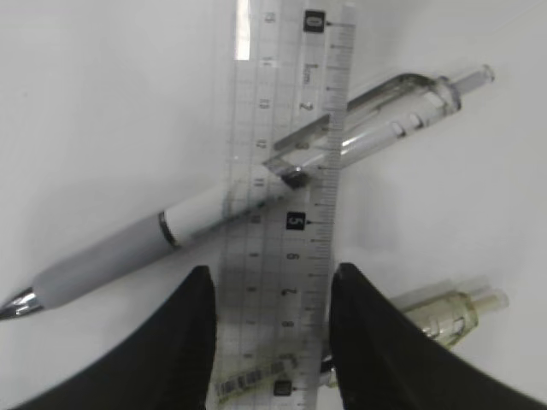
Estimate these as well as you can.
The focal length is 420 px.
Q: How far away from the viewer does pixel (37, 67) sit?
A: roughly 10.9 centimetres
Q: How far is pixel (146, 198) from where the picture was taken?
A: roughly 11.8 centimetres
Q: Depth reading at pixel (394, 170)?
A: roughly 12.2 centimetres
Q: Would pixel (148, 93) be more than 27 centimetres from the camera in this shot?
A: nope
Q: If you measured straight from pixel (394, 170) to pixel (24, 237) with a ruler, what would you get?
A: roughly 10.6 centimetres
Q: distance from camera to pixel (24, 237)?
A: roughly 11.8 centimetres
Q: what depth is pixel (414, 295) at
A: roughly 13.0 centimetres
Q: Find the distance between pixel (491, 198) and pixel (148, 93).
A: roughly 10.3 centimetres
